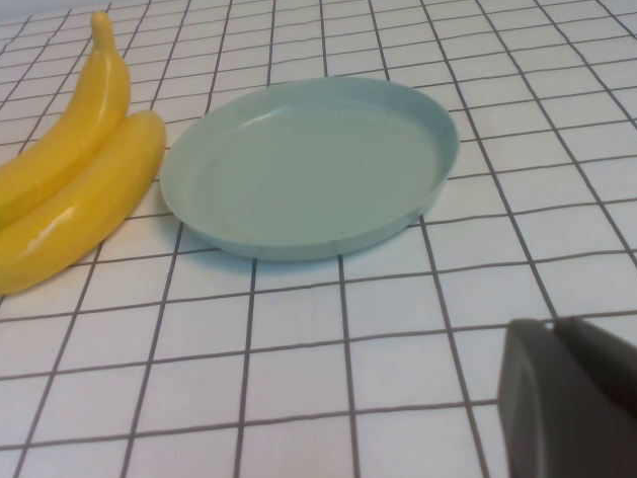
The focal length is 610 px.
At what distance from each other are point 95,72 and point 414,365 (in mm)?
293

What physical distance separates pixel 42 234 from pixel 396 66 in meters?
0.309

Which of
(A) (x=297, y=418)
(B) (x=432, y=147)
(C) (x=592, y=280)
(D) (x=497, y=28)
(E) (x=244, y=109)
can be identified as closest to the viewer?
(A) (x=297, y=418)

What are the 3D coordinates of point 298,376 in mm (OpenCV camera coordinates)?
(-9, 63, 280)

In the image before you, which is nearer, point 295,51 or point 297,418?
point 297,418

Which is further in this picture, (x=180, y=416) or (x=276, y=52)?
(x=276, y=52)

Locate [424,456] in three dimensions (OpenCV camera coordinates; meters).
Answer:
(0.042, 0.086, 0.242)

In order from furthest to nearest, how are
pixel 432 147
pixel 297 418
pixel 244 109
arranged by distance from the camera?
pixel 244 109 → pixel 432 147 → pixel 297 418

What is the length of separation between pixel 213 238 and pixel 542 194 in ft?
0.625

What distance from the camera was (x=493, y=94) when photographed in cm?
45.4

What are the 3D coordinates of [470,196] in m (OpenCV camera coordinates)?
(0.090, -0.025, 0.365)

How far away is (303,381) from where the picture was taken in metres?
0.277

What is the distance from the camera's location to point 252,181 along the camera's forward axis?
0.401m

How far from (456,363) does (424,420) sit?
33 millimetres

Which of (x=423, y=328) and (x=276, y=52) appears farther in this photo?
(x=276, y=52)

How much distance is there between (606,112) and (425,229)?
168mm

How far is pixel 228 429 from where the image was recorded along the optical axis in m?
0.262

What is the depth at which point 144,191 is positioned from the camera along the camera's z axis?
0.396 meters

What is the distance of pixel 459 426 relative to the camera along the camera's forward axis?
0.820ft

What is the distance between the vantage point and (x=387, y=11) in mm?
604

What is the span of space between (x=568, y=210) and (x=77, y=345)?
27.3cm

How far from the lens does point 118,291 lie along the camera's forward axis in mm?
339

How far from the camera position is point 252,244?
32.9cm
